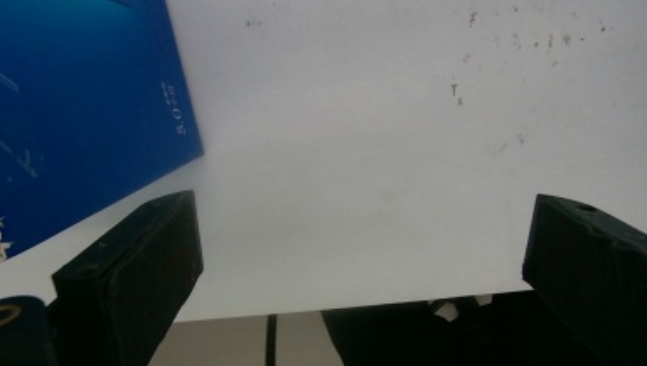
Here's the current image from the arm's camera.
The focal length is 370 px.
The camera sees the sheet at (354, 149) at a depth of 26.2 centimetres.
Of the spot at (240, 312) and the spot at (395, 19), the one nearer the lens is the spot at (395, 19).
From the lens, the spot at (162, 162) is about 20.5 centimetres away.
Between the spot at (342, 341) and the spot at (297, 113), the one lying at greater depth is the spot at (342, 341).
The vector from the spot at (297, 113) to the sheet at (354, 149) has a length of 4.8 centimetres.
